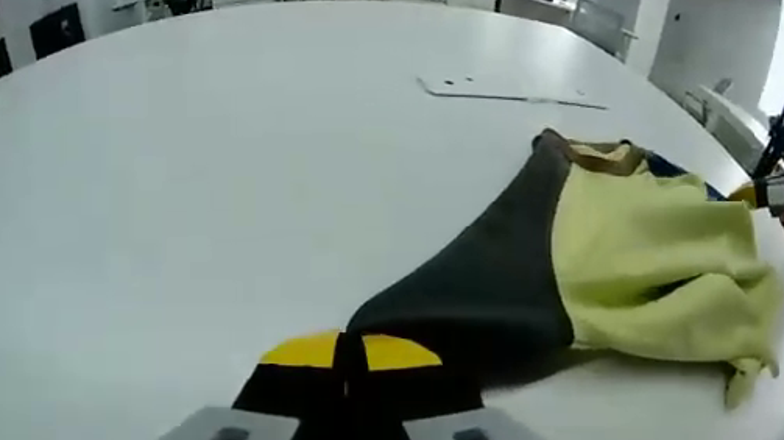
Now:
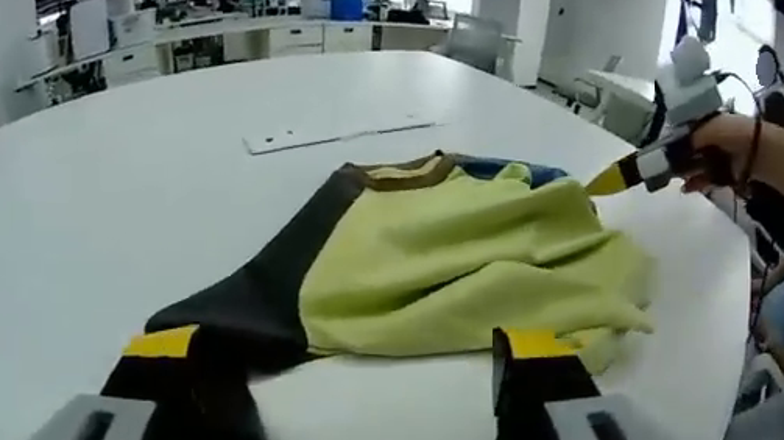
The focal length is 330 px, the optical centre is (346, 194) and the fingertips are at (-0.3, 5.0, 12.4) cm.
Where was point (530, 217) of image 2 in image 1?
[722, 230]
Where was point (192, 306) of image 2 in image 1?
[436, 280]
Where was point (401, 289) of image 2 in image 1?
[644, 283]
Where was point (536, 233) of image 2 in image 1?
[728, 248]
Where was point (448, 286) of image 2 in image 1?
[679, 289]
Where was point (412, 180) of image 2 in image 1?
[608, 164]
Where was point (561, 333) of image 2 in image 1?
[737, 357]
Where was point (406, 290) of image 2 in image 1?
[647, 286]
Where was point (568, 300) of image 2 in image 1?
[745, 324]
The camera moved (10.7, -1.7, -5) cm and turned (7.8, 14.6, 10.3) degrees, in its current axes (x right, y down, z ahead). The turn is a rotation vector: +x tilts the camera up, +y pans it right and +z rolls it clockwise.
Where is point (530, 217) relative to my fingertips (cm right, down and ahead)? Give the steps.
Same point in image 1: (722, 230)
Lens distortion: too large to triangulate
Depth by eye ≈ 23.6 cm
Right of the camera ≈ 14.9 cm
Down from the camera ≈ 1.9 cm
From the fingertips = (right, down, depth) - fingertips = (14.9, 1.9, 23.6) - (-0.3, 5.0, 12.4) = (15.2, -3.1, 11.2) cm
Would the fingertips close on that exact spot? no
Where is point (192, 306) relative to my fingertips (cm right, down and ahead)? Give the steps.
Same point in image 1: (436, 280)
Lens distortion: too large to triangulate
Depth by eye ≈ 17.4 cm
Right of the camera ≈ -9.2 cm
Down from the camera ≈ 6.7 cm
From the fingertips = (right, down, depth) - fingertips = (-9.2, 6.7, 17.4) - (-0.3, 5.0, 12.4) = (-8.9, 1.7, 5.0) cm
Would the fingertips close on that exact spot? no
